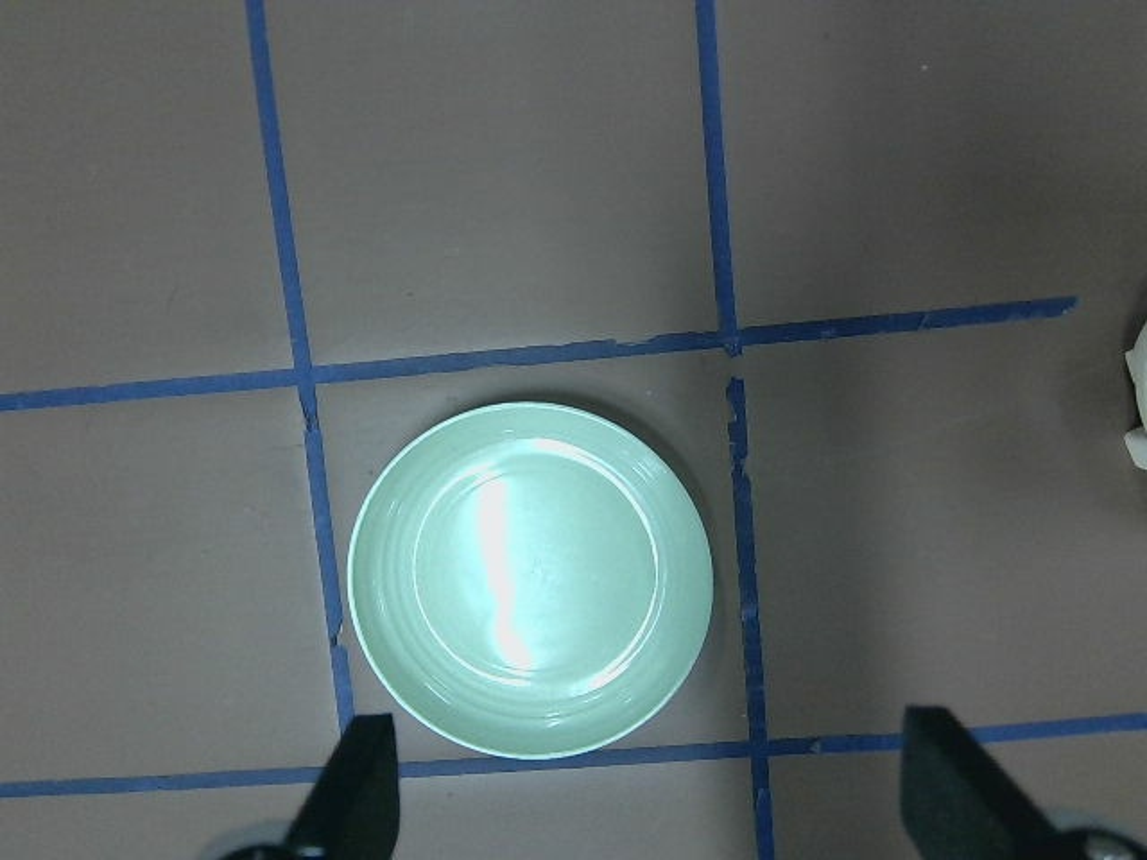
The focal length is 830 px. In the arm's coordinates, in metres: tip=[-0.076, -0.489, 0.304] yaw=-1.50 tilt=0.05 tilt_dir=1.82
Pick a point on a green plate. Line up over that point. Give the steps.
Green plate: at (533, 577)
Where the gripper would land: (629, 470)
Gap right in the picture: about -0.056 m
Gap up in the picture: about -0.064 m
Picture right, in the arm's axes = (cos(yaw), sin(yaw)) = (cos(-1.50), sin(-1.50)) = (0.071, -0.997)
Picture up, in the arm's axes = (-sin(yaw), cos(yaw)) = (0.997, 0.071)
Move = gap right * picture right + gap up * picture up = -0.056 * (0.071, -0.997) + (-0.064) * (0.997, 0.071) = (-0.068, 0.051) m
New position = tip + move = (-0.076, -0.489) + (-0.068, 0.051) = (-0.144, -0.438) m
Distance to move = sqrt((-0.068)^2 + 0.051^2) = 0.085 m
Lined up before moving (within 0.02 m)? 0.085 >= 0.02, so no
